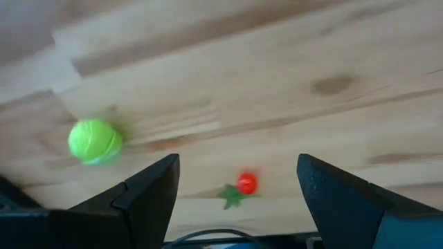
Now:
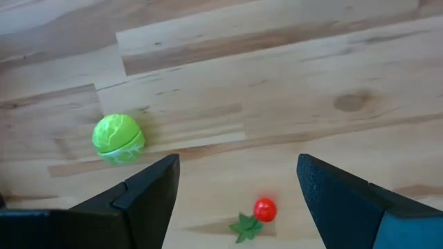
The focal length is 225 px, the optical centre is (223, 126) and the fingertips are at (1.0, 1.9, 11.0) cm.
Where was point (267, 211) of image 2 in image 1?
[250, 185]
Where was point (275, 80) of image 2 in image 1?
[245, 70]
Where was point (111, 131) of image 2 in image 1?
[84, 144]
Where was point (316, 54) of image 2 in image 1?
[290, 38]
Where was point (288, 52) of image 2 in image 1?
[259, 37]
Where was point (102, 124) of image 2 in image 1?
[74, 136]
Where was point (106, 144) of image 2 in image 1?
[84, 157]
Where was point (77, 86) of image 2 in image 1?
[35, 92]
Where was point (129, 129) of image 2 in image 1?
[102, 137]
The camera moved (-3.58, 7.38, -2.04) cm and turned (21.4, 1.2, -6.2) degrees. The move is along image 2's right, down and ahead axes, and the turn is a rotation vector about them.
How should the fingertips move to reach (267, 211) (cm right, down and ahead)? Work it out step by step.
In image 1: (250, 185)
Lens distortion: small
Without the rotation = (250, 185) rotated by (-21.4, -1.2, 6.2) degrees = (237, 293)
Disparity in y = 293 - 211 = 82 px
Pixels from centre = 293 - 126 = 167 px
Depth = (focal length · move down - pixels from centre · move ahead) / disparity = (225 · 7.38 - 167 · (-2.04)) / 82 = (1660.5 - (-340.68)) / 82 = 2001.18 / 82 = 24.4 cm
Right of the camera = (x - centre x) · depth / focal length = (267 - 223) · 24.4 / 225 = 4.8 cm
Down from the camera = (y - centre y) · depth / focal length = (211 - 126) · 24.4 / 225 = 9.2 cm
From the fingertips = (right, down, depth) - fingertips = (4.8, 9.2, 24.4) - (1.0, 1.9, 11.0) = (3.8, 7.3, 13.4) cm
Between the fingers? no
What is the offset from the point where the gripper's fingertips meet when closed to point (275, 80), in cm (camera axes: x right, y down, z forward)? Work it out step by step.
In image 1: (245, 70)
Lens distortion: small
Without the rotation = (245, 70) rotated by (-21.4, -1.2, 6.2) degrees = (241, 158)
Disparity in y = 158 - 80 = 78 px
Pixels from centre = 158 - 126 = 32 px
Depth = (focal length · move down - pixels from centre · move ahead) / disparity = (225 · 7.38 - 32 · (-2.04)) / 78 = (1660.5 - (-65.28)) / 78 = 1725.78 / 78 = 22.1 cm
Right of the camera = (x - centre x) · depth / focal length = (275 - 223) · 22.1 / 225 = 5.1 cm
Down from the camera = (y - centre y) · depth / focal length = (80 - 126) · 22.1 / 225 = -4.5 cm
From the fingertips = (right, down, depth) - fingertips = (5.1, -4.5, 22.1) - (1.0, 1.9, 11.0) = (4.1, -6.4, 11.1) cm
Between the fingers? no
